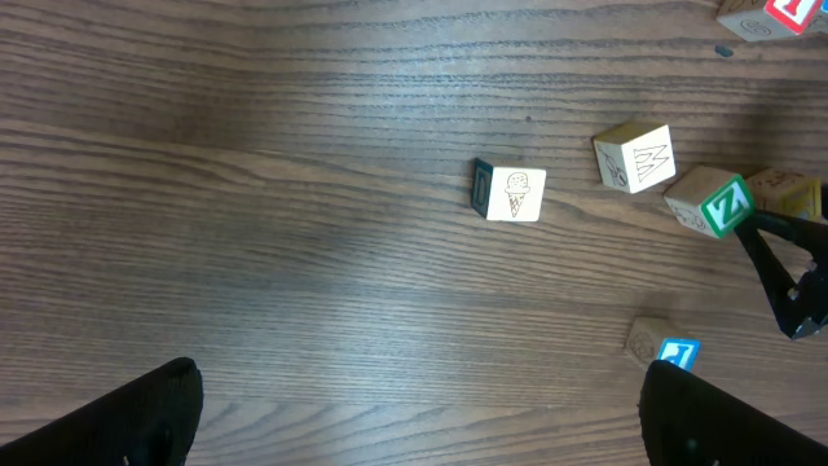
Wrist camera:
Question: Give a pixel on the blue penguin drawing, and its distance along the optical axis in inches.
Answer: Not in frame

Question: how far the ice-cream drawing from gripper fingers
I need it in inches. A rough figure will do. Digits only.
Answer: 6

